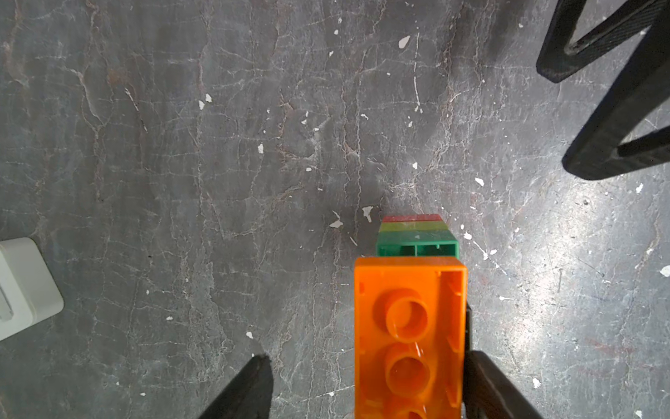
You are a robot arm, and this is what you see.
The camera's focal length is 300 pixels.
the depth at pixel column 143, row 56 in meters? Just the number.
0.241
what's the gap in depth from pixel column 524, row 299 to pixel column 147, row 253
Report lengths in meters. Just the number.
0.061
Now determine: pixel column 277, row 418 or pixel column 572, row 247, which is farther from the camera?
pixel column 277, row 418
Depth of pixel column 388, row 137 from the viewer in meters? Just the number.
0.209
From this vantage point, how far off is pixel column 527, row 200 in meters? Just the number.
0.194
